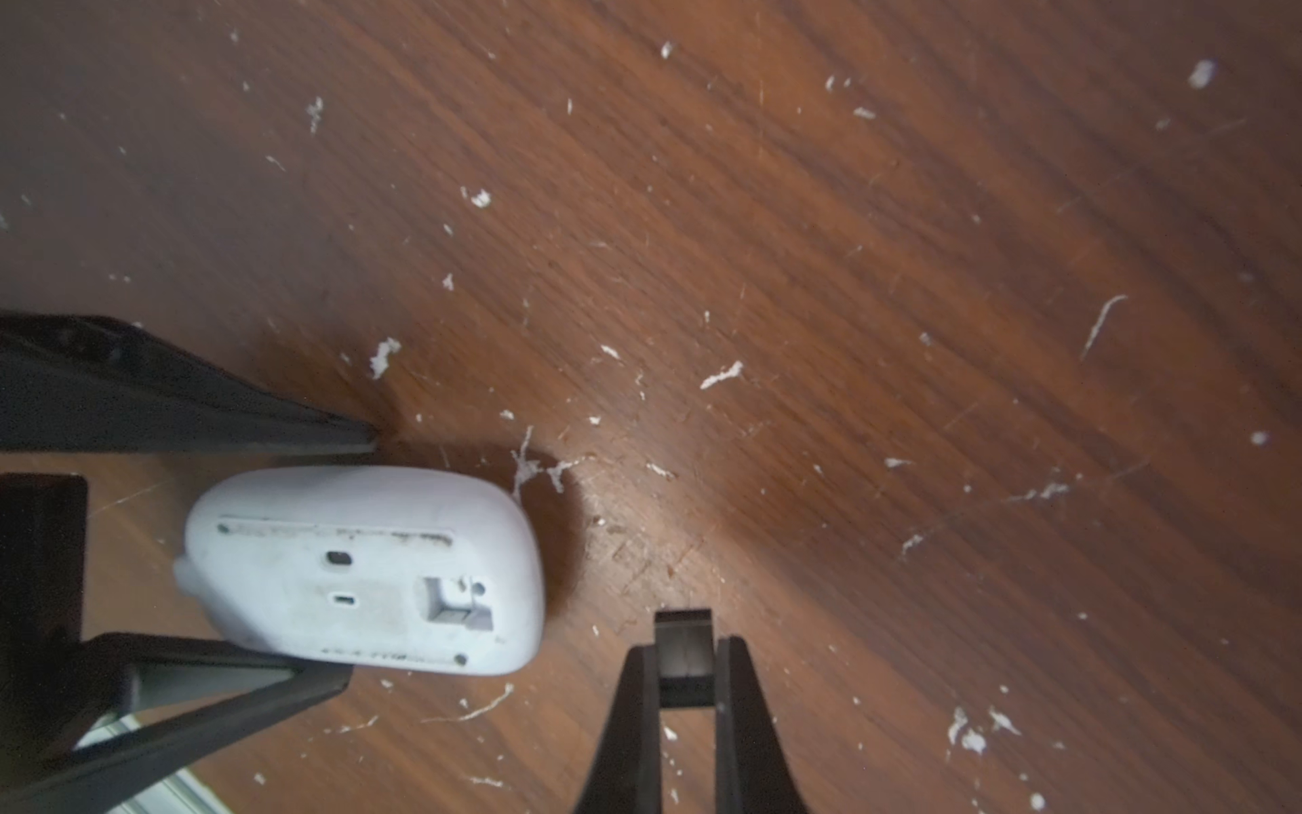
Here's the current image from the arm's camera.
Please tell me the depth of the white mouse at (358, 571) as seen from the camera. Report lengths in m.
Roughly 0.126 m
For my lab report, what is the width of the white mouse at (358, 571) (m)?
Roughly 0.055 m
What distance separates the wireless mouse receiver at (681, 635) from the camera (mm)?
Roughly 86 mm
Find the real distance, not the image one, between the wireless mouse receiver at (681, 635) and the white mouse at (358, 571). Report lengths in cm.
Roughly 9.7 cm
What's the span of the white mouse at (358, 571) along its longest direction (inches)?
Roughly 4.2 in
